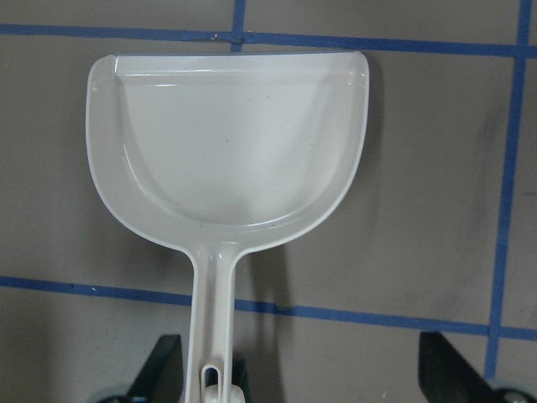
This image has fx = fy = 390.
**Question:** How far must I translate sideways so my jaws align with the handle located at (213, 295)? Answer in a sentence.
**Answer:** The lateral move that lines the hand up with the handle located at (213, 295) is 0.054m left.

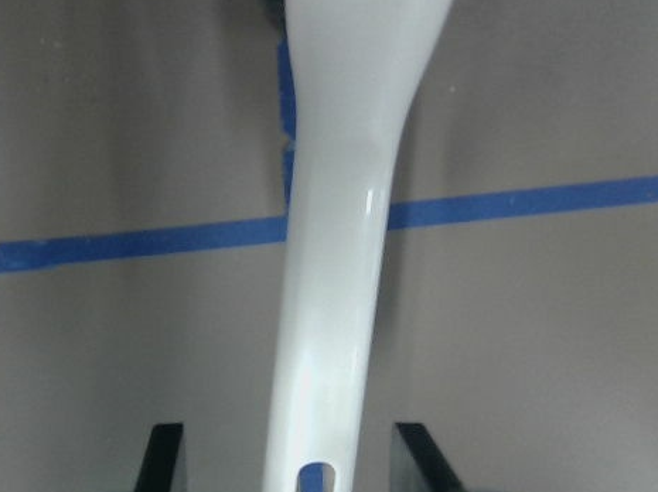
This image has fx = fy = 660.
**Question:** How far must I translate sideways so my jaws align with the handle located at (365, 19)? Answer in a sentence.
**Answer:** The lateral move that lines the hand up with the handle located at (365, 19) is 0.015m right.

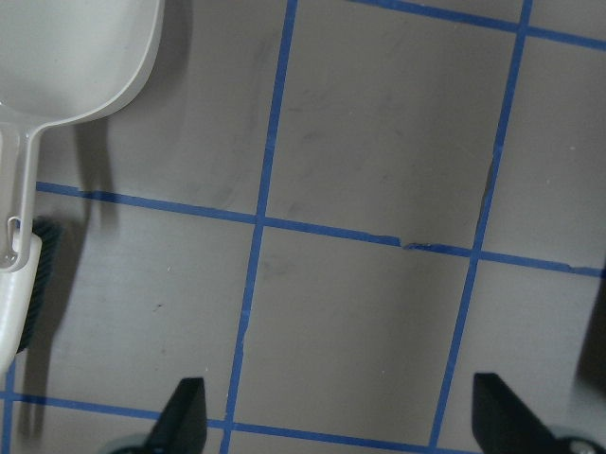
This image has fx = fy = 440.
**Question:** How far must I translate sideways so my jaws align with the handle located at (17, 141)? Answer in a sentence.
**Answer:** The lateral move that lines the hand up with the handle located at (17, 141) is 0.263m left.

